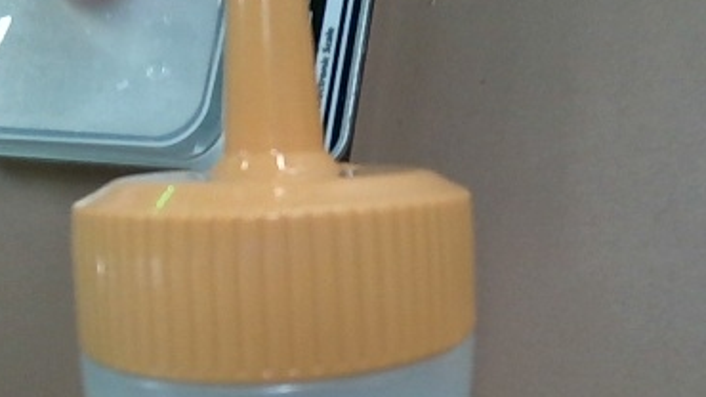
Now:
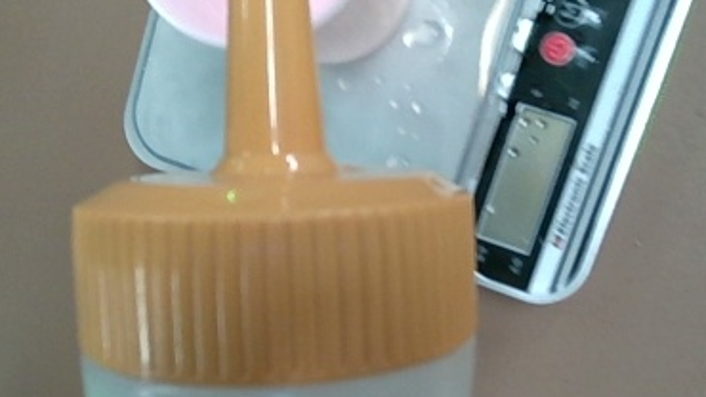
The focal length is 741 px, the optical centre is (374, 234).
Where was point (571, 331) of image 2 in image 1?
hidden
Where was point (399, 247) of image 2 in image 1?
moved
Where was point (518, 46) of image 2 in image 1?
out of view
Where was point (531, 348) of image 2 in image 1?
hidden
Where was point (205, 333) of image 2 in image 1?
moved
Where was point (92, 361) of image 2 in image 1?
on the gripper
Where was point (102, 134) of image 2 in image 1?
out of view
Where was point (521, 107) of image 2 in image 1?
hidden
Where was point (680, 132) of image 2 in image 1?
[416, 22]
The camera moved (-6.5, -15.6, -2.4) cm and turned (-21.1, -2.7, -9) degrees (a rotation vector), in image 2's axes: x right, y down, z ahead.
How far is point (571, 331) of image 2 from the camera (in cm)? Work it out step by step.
In image 1: hidden, so can't triangulate
Depth ≈ 30.7 cm
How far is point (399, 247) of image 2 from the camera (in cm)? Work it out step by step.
In image 1: it moved, so can't triangulate
Depth ≈ 8.1 cm
